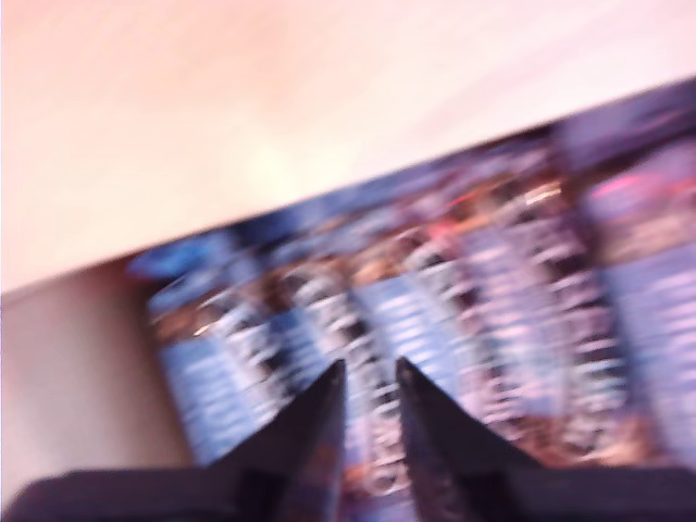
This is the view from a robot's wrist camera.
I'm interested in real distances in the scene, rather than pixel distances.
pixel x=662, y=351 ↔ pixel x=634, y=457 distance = 0.040 metres
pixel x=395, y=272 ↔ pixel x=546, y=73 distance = 0.099 metres
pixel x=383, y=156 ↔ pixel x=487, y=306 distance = 0.087 metres
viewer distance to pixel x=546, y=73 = 0.080 metres
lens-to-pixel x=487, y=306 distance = 0.163 metres
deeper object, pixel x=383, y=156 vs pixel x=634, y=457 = pixel x=634, y=457
